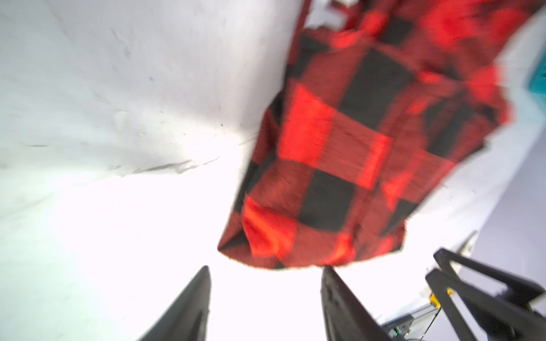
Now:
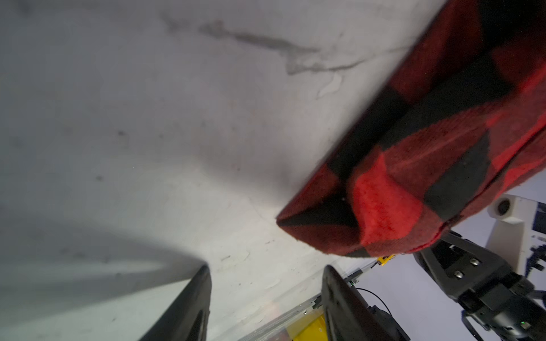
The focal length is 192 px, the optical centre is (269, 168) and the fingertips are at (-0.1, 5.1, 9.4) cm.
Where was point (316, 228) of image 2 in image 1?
[235, 249]
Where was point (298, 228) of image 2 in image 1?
[228, 250]
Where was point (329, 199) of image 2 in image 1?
[239, 229]
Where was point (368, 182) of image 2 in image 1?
[246, 214]
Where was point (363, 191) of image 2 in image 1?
[246, 220]
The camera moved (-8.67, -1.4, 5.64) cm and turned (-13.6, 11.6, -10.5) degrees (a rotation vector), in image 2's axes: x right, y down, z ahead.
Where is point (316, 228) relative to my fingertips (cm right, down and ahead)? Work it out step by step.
Match in image 1: (235, 249)
Lens distortion: small
With the camera's turn undone = (235, 249) rotated by (13.6, -11.6, 10.5) degrees = (186, 192)
Parallax in x = 186 - 316 = -130 px
Pixels from centre = 186 - 269 = -83 px
Depth = (focal length * move right - pixels from centre * move ahead) / parallax = (192 * (-8.67) - (-83) * 5.64) / (-130) = (-1664.64 - (-468.12)) / (-130) = -1196.52 / (-130) = 9.2 cm
Right of the camera: about 2.3 cm
Down from the camera: about 2.7 cm
From the fingertips = (right, down, depth) - fingertips = (2.3, 2.7, 9.2) - (-0.1, 5.1, 9.4) = (2.4, -2.4, -0.2) cm
Would closing now pinch that exact spot? no
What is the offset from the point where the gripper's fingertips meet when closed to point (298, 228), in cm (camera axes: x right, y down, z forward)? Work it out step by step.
Match in image 1: (228, 250)
Lens distortion: small
With the camera's turn undone = (228, 250) rotated by (13.6, -11.6, 10.5) degrees = (179, 192)
Parallax in x = 179 - 298 = -119 px
Pixels from centre = 179 - 269 = -90 px
Depth = (focal length * move right - pixels from centre * move ahead) / parallax = (192 * (-8.67) - (-90) * 5.64) / (-119) = (-1664.64 - (-507.6)) / (-119) = -1157.04 / (-119) = 9.7 cm
Right of the camera = (x - centre x) * depth / focal length = (298 - 269) * 9.7 / 192 = 1.5 cm
Down from the camera = (y - centre y) * depth / focal length = (228 - 168) * 9.7 / 192 = 3.0 cm
From the fingertips = (right, down, depth) - fingertips = (1.5, 3.0, 9.7) - (-0.1, 5.1, 9.4) = (1.6, -2.1, 0.3) cm
Would closing now pinch that exact spot? no
